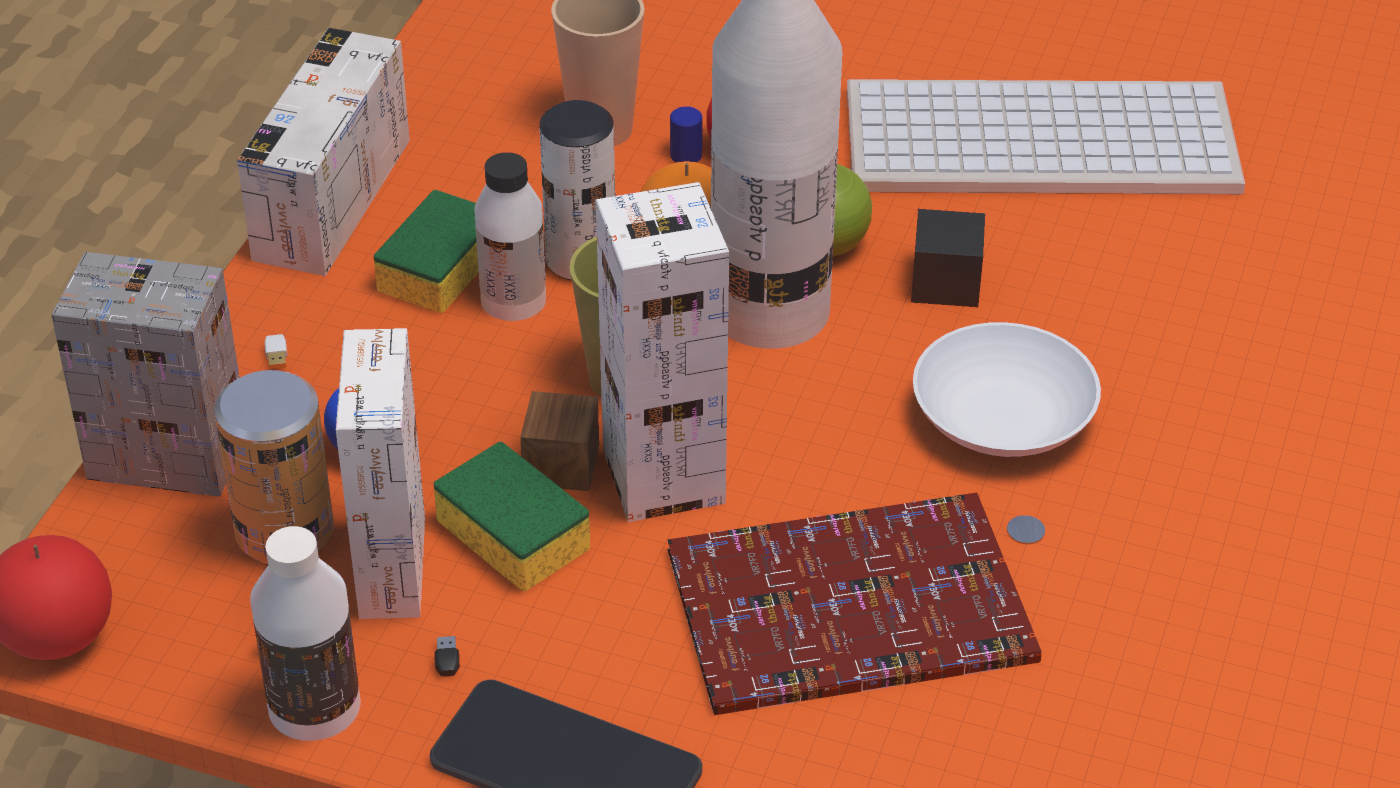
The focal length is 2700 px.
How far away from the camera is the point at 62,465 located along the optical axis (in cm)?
289.7

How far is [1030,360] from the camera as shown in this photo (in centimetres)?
192.1

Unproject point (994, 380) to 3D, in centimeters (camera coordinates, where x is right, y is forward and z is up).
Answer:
(20.9, 192.0, 1.0)

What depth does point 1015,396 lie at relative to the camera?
190.8 cm

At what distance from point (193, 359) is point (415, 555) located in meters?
0.194

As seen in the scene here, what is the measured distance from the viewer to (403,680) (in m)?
1.720

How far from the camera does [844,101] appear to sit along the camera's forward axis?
2165 mm

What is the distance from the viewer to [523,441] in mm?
1819

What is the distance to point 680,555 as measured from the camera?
5.860 ft

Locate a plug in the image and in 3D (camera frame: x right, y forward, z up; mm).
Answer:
[447, 656], at (-161, 1722, -167)

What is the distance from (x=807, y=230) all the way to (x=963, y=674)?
0.346m

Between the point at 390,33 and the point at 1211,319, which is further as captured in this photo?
the point at 390,33

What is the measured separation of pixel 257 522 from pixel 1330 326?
0.788m

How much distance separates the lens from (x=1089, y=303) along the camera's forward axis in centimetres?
198.7

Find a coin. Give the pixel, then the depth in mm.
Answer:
(1026,529), 1816 mm

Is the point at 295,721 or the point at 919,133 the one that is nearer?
the point at 295,721

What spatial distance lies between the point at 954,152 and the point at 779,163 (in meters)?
0.295

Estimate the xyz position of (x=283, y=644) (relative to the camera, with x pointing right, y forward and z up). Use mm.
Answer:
(-250, 1623, -151)

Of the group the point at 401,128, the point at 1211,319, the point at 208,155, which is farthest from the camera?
the point at 208,155
